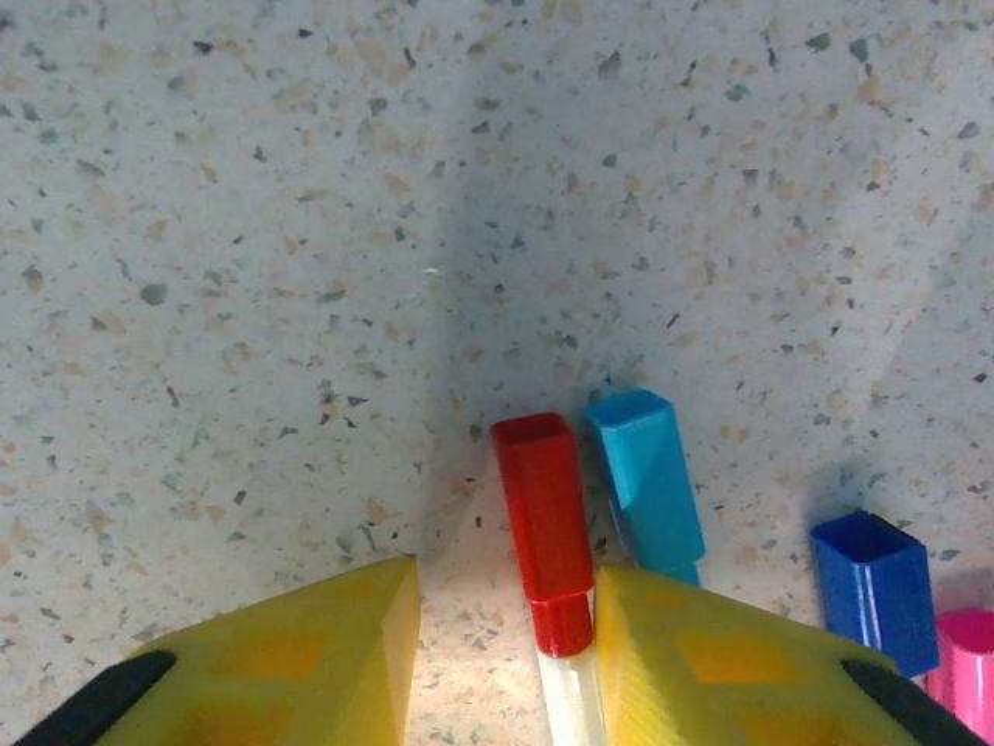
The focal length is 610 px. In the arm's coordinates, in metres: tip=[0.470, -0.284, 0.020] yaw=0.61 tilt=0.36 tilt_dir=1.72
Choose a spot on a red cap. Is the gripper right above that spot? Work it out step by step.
Red cap: at (541, 507)
Where the gripper would land: (501, 581)
Offset right in the image ≈ 0.004 m
Offset up in the image ≈ 0.017 m
Image right, in the arm's axes = (cos(yaw), sin(yaw)) = (cos(0.61), sin(0.61)) = (0.820, 0.573)
Image up, in the arm's axes = (-sin(yaw), cos(yaw)) = (-0.573, 0.820)
Move = offset right · image right + offset up · image up = 0.004 · (0.820, 0.573) + 0.017 · (-0.573, 0.820) = (-0.006, 0.016) m
New position = tip + move = (0.470, -0.284) + (-0.006, 0.016) = (0.464, -0.268) m
Distance to move = √((-0.006)² + 0.016²) = 0.017 m
Lined up (within 0.02 m)? 0.017 < 0.02, so yes
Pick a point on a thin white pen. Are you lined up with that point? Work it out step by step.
Thin white pen: at (567, 700)
Where the gripper would land: (501, 581)
Offset right in the image ≈ 0.011 m
Offset up in the image ≈ -0.020 m
Image right, in the arm's axes = (cos(yaw), sin(yaw)) = (cos(0.61), sin(0.61)) = (0.820, 0.573)
Image up, in the arm's axes = (-sin(yaw), cos(yaw)) = (-0.573, 0.820)
Move = offset right · image right + offset up · image up = 0.011 · (0.820, 0.573) + (-0.020) · (-0.573, 0.820) = (0.020, -0.010) m
New position = tip + move = (0.470, -0.284) + (0.020, -0.010) = (0.490, -0.294) m
Distance to move = √(0.020² + (-0.010)²) = 0.022 m
Lined up (within 0.02 m)? 0.022 ≥ 0.02, so no
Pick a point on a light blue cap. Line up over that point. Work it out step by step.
Light blue cap: at (645, 474)
Where the gripper would land: (501, 581)
Offset right in the image ≈ 0.018 m
Offset up in the image ≈ 0.021 m
Image right, in the arm's axes = (cos(yaw), sin(yaw)) = (cos(0.61), sin(0.61)) = (0.820, 0.573)
Image up, in the arm's axes = (-sin(yaw), cos(yaw)) = (-0.573, 0.820)
Move = offset right · image right + offset up · image up = 0.018 · (0.820, 0.573) + 0.021 · (-0.573, 0.820) = (0.003, 0.028) m
New position = tip + move = (0.470, -0.284) + (0.003, 0.028) = (0.473, -0.256) m
Distance to move = √(0.003² + 0.028²) = 0.028 m
Lined up before moving (within 0.02 m)? 0.028 ≥ 0.02, so no
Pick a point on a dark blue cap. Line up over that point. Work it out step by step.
Dark blue cap: at (873, 586)
Where the gripper would land: (501, 581)
Offset right in the image ≈ 0.056 m
Offset up in the image ≈ 0.001 m
Image right, in the arm's axes = (cos(yaw), sin(yaw)) = (cos(0.61), sin(0.61)) = (0.820, 0.573)
Image up, in the arm's axes = (-sin(yaw), cos(yaw)) = (-0.573, 0.820)
Move = offset right · image right + offset up · image up = 0.056 · (0.820, 0.573) + 0.001 · (-0.573, 0.820) = (0.045, 0.033) m
New position = tip + move = (0.470, -0.284) + (0.045, 0.033) = (0.515, -0.251) m
Distance to move = √(0.045² + 0.033²) = 0.056 m
Lined up before moving (within 0.02 m)? 0.056 ≥ 0.02, so no
